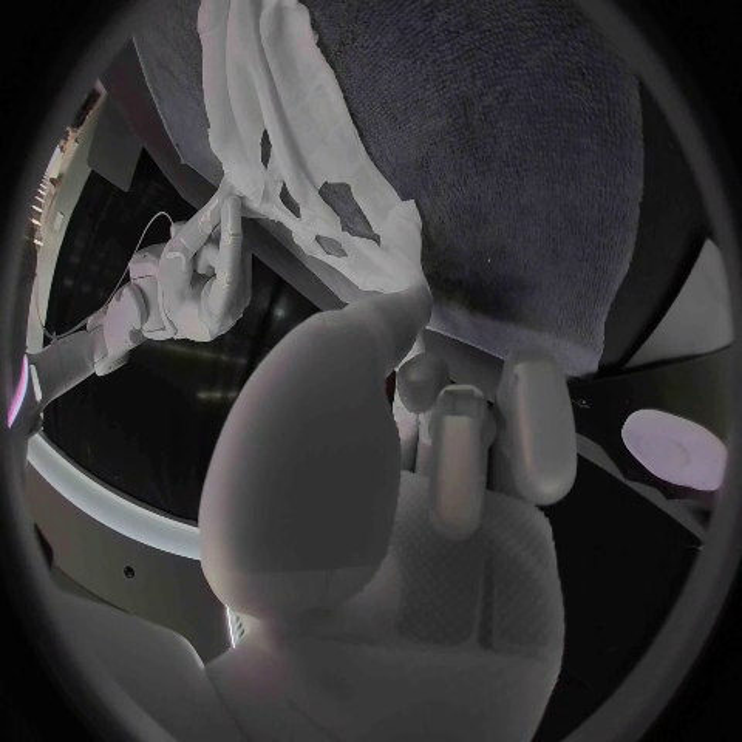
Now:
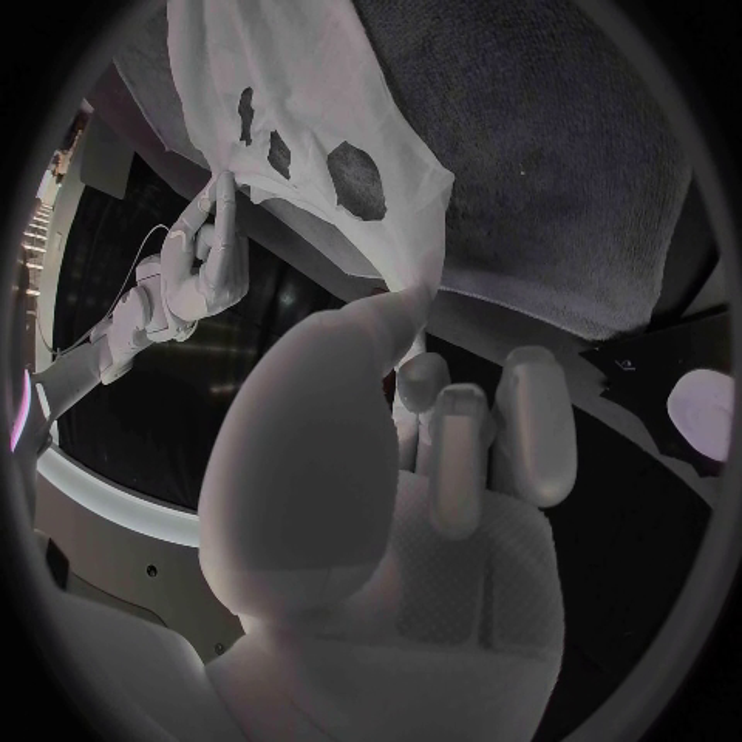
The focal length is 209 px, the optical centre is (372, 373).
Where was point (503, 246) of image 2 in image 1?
[476, 299]
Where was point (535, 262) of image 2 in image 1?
[502, 314]
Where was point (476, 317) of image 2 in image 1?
[457, 350]
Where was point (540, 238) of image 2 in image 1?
[505, 297]
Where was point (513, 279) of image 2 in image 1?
[486, 324]
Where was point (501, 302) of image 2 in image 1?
[477, 341]
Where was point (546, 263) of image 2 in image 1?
[511, 316]
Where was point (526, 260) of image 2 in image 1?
[495, 312]
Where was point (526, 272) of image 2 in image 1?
[495, 321]
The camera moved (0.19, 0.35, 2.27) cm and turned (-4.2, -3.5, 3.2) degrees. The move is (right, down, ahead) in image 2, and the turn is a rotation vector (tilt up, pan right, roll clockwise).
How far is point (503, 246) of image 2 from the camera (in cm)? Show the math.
Match in image 1: (476, 299)
Lens distortion: too large to triangulate
Depth by eye ≈ 8.6 cm
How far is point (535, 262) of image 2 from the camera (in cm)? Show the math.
Match in image 1: (502, 314)
Lens distortion: too large to triangulate
Depth by eye ≈ 7.8 cm
